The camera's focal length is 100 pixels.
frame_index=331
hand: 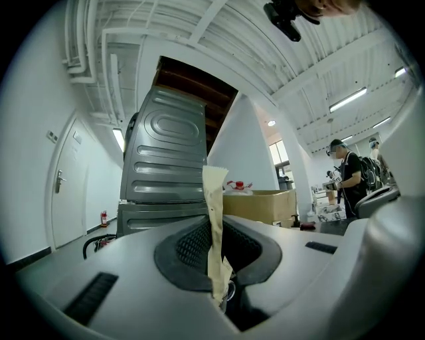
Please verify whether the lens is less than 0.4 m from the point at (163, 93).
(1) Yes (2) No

2

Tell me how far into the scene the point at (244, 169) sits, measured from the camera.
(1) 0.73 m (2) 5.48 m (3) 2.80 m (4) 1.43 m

4

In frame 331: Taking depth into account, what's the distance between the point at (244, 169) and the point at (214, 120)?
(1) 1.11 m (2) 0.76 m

1

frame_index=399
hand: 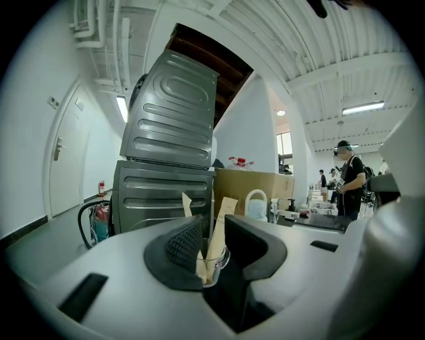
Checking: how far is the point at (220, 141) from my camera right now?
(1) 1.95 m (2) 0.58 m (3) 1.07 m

1

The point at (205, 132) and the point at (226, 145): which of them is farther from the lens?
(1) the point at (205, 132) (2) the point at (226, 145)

2

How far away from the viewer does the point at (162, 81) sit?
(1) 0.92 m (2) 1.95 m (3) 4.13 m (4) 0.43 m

4

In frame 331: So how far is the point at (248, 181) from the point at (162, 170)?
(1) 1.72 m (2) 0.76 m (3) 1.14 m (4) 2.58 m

3

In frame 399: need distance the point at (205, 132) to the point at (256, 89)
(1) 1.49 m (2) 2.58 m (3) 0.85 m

1

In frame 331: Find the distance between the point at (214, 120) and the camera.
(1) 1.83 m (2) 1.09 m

1

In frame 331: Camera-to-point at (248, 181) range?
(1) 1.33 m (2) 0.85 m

1

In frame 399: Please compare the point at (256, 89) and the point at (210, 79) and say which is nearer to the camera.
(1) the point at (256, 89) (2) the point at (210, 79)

2

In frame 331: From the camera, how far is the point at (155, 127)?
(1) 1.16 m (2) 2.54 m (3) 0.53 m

3

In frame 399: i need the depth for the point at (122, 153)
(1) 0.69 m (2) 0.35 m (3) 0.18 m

2

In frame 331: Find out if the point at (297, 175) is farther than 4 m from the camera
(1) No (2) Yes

1

